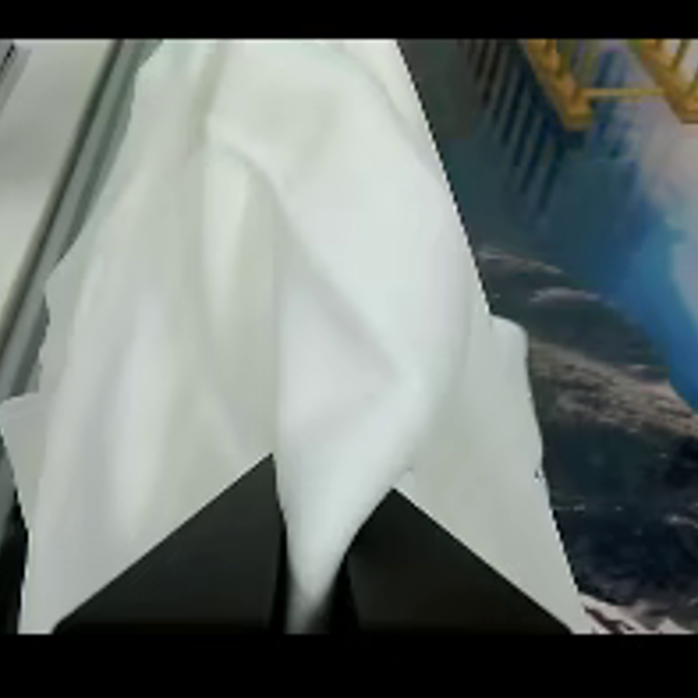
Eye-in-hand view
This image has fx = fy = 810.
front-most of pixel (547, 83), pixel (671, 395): pixel (671, 395)
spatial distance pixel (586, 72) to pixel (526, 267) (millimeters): 280
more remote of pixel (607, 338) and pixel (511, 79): pixel (511, 79)
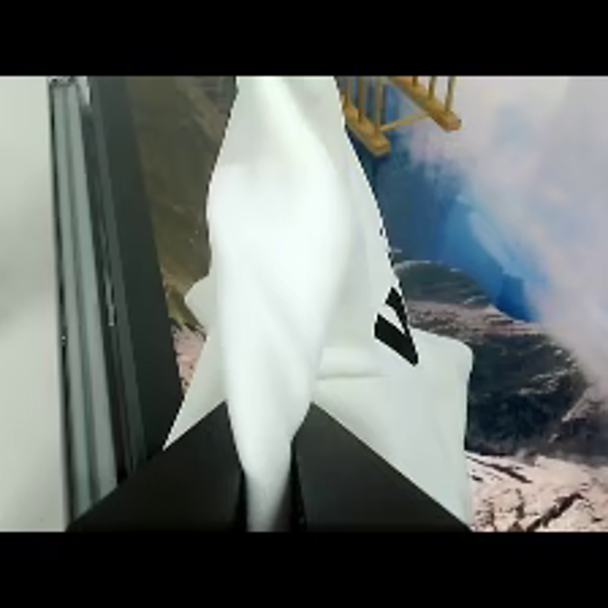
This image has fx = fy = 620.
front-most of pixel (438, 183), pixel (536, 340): pixel (536, 340)
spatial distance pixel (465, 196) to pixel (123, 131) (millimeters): 485
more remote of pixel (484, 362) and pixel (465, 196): pixel (465, 196)
